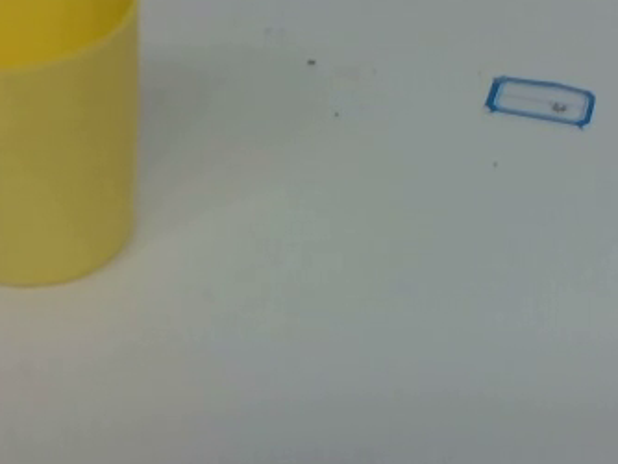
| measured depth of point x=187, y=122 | 15.8 inches |
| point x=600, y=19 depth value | 18.0 inches |
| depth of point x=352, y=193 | 14.7 inches |
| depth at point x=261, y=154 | 15.3 inches |
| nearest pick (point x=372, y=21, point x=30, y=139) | Point x=30, y=139 |
